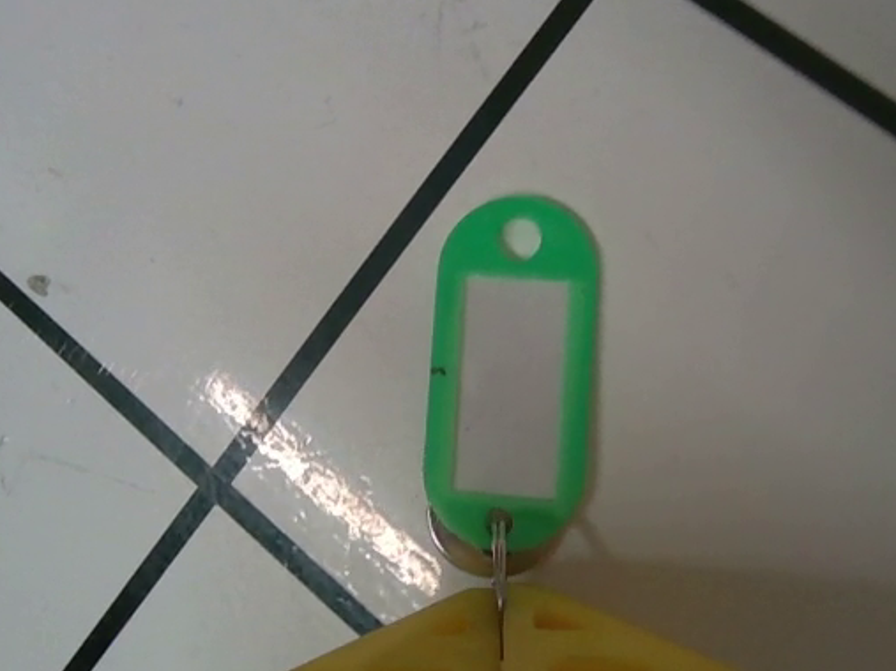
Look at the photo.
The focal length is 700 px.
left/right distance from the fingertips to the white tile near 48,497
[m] Probably 0.074 m left.
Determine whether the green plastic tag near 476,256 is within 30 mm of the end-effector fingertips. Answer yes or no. No.
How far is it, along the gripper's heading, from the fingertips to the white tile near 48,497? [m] About 0.025 m.
